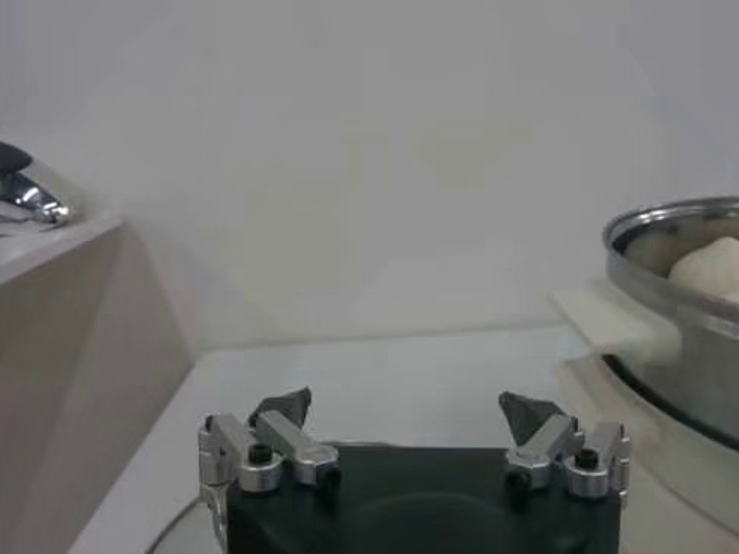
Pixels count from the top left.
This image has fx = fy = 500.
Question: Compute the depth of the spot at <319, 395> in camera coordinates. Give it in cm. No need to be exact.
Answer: 57 centimeters

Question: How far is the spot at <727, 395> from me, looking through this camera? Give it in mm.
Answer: 230 millimeters

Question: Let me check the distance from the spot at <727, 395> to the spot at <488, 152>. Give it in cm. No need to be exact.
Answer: 42 centimeters

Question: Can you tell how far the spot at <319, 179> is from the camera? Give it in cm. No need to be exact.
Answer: 62 centimeters

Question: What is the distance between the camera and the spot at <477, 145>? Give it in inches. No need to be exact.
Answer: 23 inches

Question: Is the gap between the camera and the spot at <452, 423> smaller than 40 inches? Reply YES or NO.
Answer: YES

